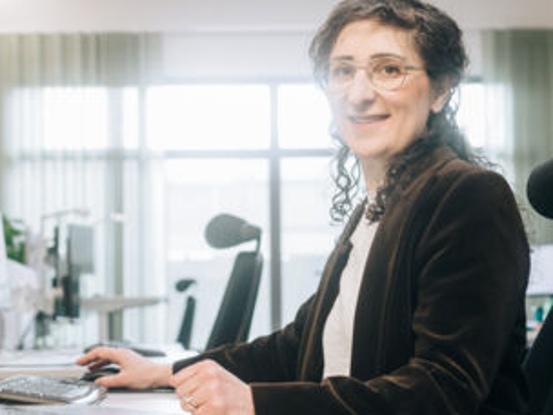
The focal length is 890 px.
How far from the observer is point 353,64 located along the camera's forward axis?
1.22 metres

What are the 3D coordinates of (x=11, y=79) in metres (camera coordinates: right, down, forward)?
(-1.84, -0.89, 6.10)

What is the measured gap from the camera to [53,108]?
6139 mm

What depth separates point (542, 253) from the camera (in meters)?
4.95

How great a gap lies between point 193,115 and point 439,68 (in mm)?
5296

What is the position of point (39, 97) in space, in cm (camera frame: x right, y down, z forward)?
(-165, -77, 612)

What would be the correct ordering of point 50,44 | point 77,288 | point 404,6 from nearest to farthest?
point 404,6
point 77,288
point 50,44

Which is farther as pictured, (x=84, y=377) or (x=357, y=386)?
(x=84, y=377)

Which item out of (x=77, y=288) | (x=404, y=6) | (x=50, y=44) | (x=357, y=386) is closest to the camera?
(x=357, y=386)

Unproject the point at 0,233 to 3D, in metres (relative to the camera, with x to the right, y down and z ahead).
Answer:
(-0.86, 0.08, 2.70)

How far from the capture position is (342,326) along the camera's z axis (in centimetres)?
120

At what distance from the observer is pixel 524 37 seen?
6.48 meters

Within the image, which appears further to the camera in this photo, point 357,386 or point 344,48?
point 344,48

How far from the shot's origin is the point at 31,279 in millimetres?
3461

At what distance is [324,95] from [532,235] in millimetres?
345

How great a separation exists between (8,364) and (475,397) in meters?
1.33

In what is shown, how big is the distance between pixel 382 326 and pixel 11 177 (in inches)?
211

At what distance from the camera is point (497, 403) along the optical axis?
1.02m

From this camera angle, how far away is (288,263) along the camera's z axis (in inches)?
256

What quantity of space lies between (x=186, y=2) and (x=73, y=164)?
4.58ft

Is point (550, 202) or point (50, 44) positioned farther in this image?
point (50, 44)

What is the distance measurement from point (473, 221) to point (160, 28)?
219 inches

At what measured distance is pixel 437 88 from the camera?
123 cm
